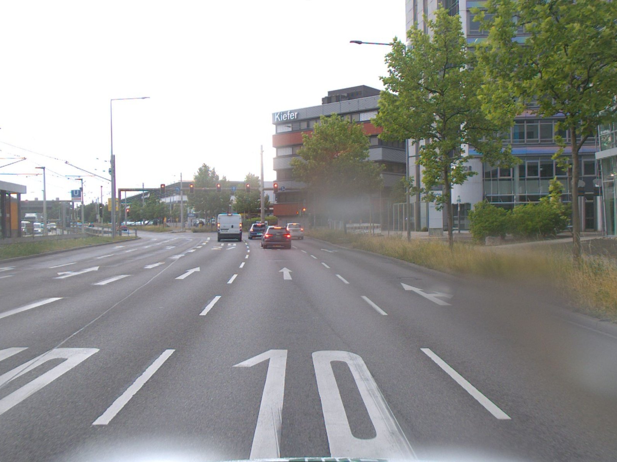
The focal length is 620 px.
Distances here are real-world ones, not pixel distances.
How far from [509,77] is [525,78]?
0.40 metres

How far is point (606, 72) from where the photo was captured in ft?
48.3

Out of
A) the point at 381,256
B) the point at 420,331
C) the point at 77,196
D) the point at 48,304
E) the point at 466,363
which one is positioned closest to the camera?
the point at 466,363

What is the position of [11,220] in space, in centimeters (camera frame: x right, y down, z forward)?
(-1547, -50, 3237)

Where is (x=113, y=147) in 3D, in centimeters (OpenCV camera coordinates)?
(-1619, -662, 5158)

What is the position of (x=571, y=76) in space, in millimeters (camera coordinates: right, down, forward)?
(5325, -2986, 12607)

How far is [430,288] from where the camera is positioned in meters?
16.2

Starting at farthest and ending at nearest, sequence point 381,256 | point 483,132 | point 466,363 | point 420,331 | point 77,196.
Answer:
point 77,196, point 381,256, point 483,132, point 420,331, point 466,363

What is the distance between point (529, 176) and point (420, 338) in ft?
184

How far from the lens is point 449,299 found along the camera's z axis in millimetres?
13851

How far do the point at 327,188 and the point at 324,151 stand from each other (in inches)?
115

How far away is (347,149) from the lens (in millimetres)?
51985

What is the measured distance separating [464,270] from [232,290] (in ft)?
23.8

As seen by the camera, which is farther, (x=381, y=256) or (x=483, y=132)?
(x=381, y=256)

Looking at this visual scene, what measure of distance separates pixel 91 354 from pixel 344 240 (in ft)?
137

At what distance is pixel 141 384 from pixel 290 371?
1654 millimetres

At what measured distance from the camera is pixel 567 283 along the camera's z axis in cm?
1262

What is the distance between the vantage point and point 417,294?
572 inches

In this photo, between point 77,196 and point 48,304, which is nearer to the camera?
point 48,304

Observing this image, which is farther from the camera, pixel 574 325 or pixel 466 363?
pixel 574 325

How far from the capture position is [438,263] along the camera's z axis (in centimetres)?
2187

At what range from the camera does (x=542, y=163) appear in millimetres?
67119

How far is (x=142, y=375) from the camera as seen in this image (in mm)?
6493
